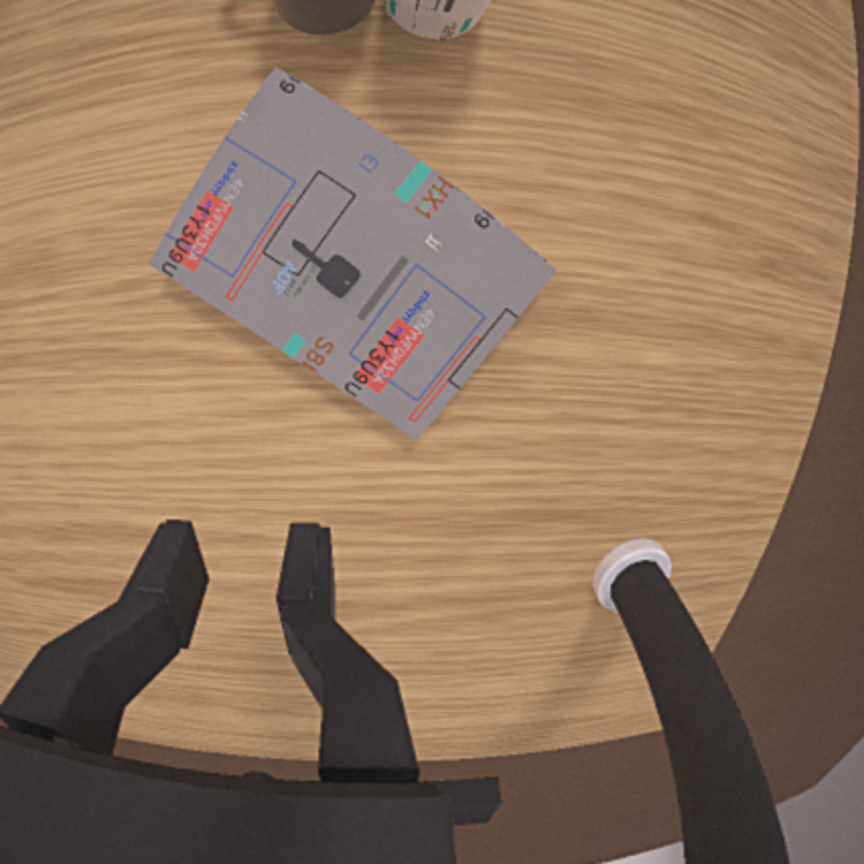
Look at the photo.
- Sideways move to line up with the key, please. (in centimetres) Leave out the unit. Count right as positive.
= 0.3
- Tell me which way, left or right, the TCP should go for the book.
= right
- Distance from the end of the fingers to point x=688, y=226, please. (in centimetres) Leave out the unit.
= 42.3
